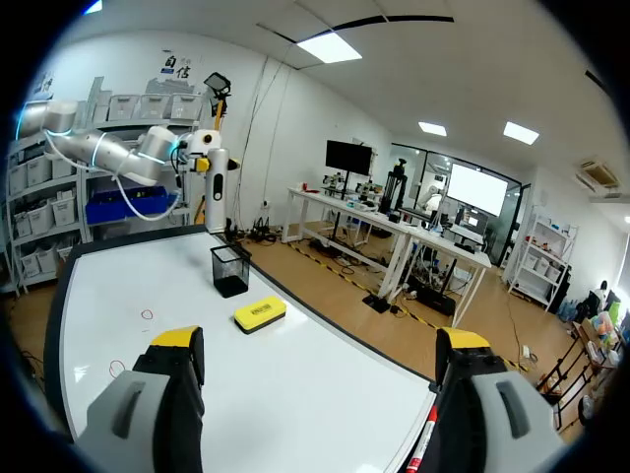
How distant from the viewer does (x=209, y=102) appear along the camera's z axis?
172.5 centimetres

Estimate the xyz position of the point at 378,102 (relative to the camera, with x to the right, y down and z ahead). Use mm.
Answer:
(1151, -2717, 3307)

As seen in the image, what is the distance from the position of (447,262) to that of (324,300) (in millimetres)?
2276

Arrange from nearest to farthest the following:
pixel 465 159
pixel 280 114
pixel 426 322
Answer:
pixel 426 322 < pixel 280 114 < pixel 465 159

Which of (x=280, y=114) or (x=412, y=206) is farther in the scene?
(x=412, y=206)

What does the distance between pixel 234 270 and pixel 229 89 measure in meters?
1.61

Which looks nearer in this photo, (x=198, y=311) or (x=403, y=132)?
(x=198, y=311)

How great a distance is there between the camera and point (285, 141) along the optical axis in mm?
2853

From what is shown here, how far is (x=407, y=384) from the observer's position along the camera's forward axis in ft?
0.94

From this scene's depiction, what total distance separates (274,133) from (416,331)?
298.6cm

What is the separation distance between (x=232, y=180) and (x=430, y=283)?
9.427 ft

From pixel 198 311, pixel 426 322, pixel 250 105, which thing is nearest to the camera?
pixel 198 311

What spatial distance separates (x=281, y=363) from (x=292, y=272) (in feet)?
6.08

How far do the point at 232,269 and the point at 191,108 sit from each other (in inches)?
65.62

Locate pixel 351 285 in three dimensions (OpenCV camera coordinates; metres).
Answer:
(0.335, 0.461, 2.130)

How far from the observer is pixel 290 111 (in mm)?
2698

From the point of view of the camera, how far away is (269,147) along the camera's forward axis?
268.2 centimetres

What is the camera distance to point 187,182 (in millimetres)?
1838

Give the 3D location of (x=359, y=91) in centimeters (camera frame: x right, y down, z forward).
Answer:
(71.8, -270.3, 297.9)

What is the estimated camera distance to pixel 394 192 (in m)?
4.16

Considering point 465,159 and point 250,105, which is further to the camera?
point 465,159

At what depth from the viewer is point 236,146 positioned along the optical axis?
2.31m

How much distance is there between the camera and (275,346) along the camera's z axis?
34.0 centimetres
